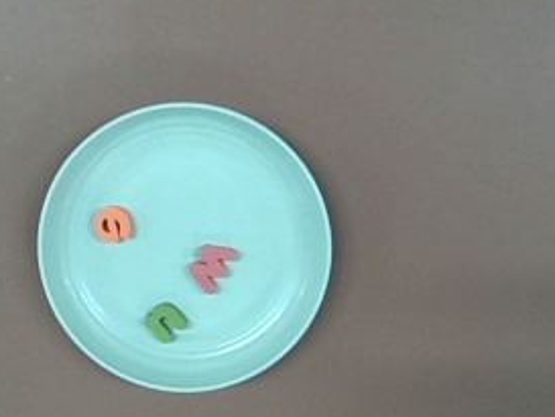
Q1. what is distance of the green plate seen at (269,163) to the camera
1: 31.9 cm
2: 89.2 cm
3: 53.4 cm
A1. 3

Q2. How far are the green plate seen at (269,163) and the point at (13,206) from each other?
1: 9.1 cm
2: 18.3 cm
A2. 2

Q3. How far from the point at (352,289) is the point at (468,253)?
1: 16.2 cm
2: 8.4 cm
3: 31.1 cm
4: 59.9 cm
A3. 2

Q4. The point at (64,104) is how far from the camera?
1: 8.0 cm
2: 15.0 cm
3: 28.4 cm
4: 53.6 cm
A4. 4

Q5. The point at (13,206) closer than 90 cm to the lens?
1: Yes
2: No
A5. 1

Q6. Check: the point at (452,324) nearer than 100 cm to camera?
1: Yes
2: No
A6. 1

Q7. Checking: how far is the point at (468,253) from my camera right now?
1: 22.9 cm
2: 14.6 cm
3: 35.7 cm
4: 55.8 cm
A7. 4

